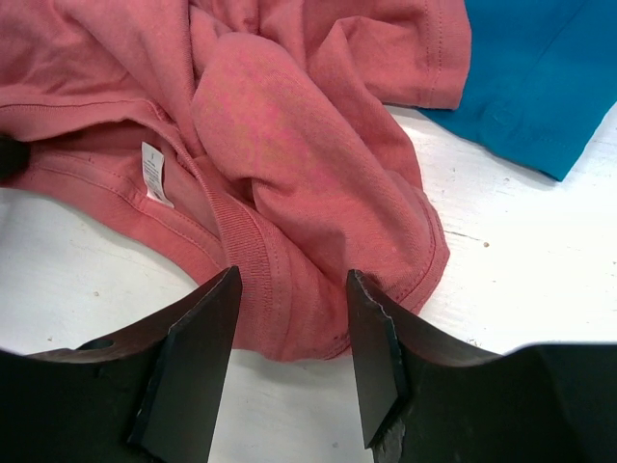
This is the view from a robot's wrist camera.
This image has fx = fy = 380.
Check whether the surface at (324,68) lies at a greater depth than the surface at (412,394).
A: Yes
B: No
A
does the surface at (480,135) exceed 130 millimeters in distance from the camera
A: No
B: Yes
B
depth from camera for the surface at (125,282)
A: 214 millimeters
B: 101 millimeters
A
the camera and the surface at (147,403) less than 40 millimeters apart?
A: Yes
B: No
B
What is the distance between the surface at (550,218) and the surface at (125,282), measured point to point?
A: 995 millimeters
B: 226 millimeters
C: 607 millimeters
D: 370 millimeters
B
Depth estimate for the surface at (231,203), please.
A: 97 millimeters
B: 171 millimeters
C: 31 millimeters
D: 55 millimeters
B
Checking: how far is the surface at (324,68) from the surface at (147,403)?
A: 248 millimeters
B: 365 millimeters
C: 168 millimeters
C
